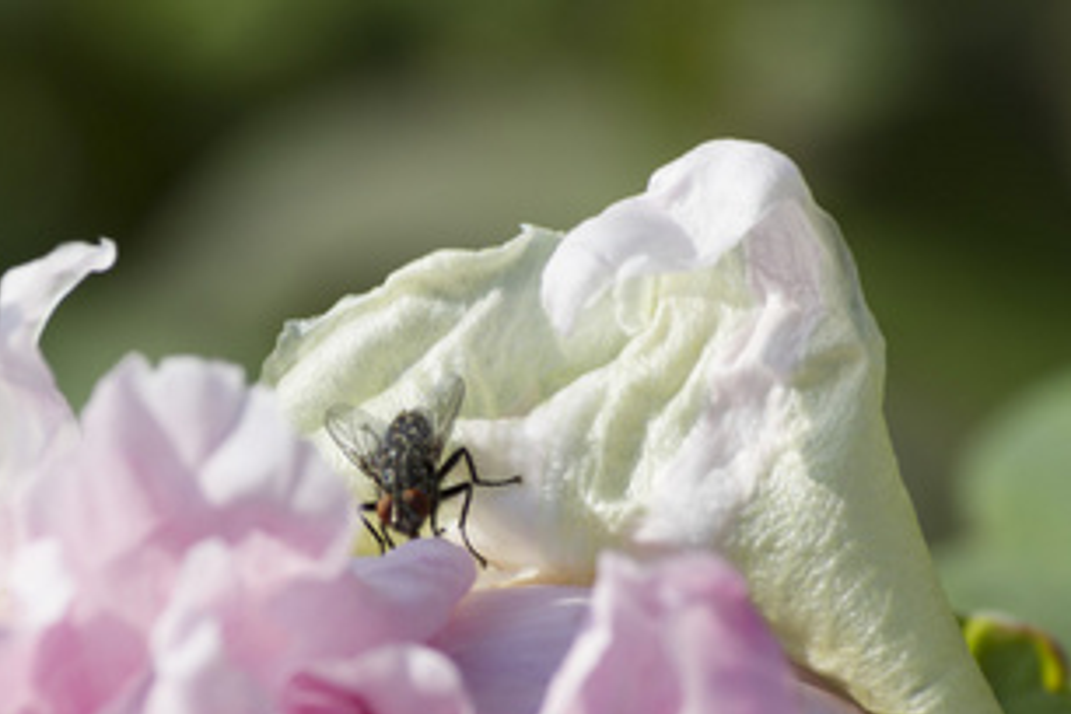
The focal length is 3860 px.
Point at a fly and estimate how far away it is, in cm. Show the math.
Position in the image: (411, 467)
Edges: (351, 407), (484, 565)
Apparent size = sqrt((484 - 351)^2 + (565 - 407)^2) = 207 px
Physical size: about 1.0 cm
Distance from the camera = focal length * physical size / apparent size = 3860 * 1.0 / 207 = 18.6 cm
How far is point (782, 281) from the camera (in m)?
0.19
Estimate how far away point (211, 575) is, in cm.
17.0
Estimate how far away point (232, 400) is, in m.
0.17
